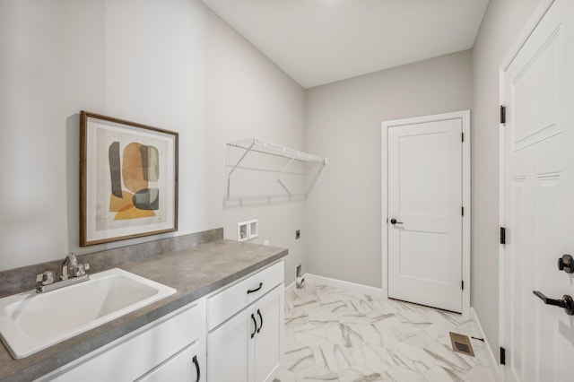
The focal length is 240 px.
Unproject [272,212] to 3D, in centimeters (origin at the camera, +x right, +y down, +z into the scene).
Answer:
(-16, 23, 261)

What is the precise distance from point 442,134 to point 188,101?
247 centimetres

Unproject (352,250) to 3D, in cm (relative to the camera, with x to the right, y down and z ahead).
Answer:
(82, 75, 302)

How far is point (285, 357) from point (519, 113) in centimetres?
219

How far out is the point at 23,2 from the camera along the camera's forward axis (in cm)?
99

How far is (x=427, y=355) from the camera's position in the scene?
6.13ft

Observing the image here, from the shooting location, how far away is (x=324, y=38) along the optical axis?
222cm

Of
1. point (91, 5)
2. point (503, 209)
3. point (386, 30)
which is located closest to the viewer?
point (91, 5)

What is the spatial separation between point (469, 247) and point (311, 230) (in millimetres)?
1748

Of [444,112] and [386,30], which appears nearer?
[386,30]

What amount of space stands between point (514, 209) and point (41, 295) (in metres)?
2.27

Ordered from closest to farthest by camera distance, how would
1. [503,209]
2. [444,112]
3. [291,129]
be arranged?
1. [503,209]
2. [444,112]
3. [291,129]

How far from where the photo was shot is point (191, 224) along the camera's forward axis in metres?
1.71

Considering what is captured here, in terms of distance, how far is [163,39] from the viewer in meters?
1.53

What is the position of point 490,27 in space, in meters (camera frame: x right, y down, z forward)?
(1.49, -1.20, 1.75)

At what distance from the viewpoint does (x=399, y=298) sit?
274cm

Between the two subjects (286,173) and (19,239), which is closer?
(19,239)

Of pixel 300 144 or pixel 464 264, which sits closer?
pixel 464 264

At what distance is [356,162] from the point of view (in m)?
2.99

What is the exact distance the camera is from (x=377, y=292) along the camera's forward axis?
2.84 m

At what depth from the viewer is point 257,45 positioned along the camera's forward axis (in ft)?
7.68

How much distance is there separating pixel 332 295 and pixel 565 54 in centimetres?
273

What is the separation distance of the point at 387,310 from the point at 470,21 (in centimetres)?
279
